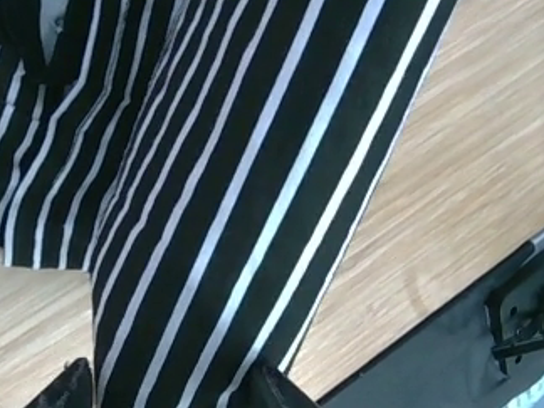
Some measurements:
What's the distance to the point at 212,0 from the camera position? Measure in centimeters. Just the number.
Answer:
15.6
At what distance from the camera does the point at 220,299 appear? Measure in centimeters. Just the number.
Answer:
13.8
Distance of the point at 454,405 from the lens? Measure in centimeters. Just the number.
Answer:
40.8
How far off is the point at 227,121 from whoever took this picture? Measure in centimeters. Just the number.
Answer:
14.0
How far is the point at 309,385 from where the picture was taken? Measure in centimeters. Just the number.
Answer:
33.5
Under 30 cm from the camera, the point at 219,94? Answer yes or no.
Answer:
Yes
